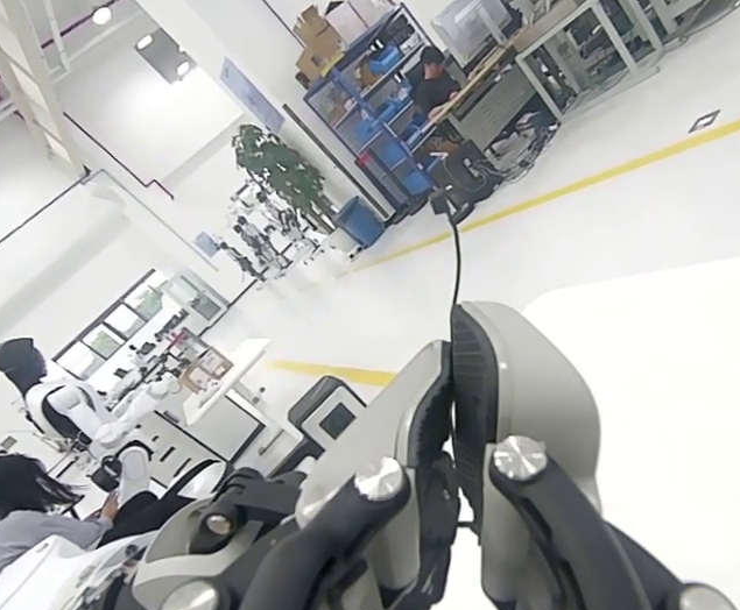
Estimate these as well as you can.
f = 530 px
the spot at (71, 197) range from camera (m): 6.9
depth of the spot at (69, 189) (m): 7.0
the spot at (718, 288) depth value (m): 0.5
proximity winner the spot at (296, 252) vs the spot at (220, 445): spot at (220, 445)
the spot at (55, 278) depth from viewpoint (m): 6.7
